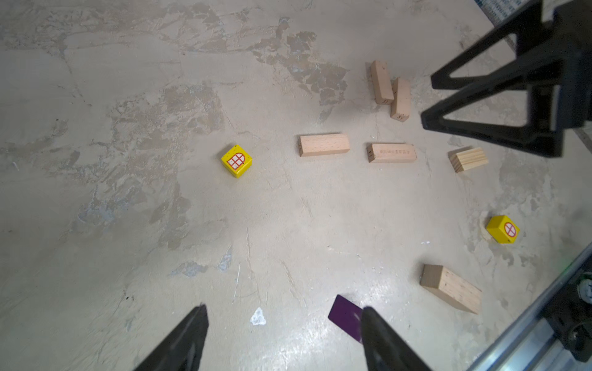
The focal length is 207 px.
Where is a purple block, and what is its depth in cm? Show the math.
Position in the image: (346, 316)
Edges: (341, 328), (357, 306)
Size in the image = √((357 - 341)² + (328 - 306)²) = 27 px
Physical size ≈ 3.0 cm
Depth = focal length · physical size / size in the image = 207 · 3.0 / 27 = 23.0 cm
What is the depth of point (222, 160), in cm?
26.4
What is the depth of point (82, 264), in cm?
22.4
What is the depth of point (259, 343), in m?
0.233
